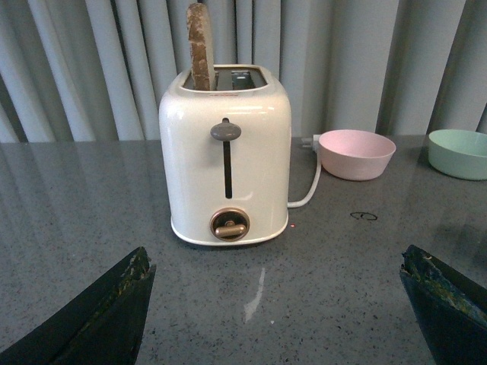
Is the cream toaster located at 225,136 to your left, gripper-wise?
Yes.
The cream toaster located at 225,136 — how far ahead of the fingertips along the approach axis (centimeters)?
It's 14.0 centimeters.
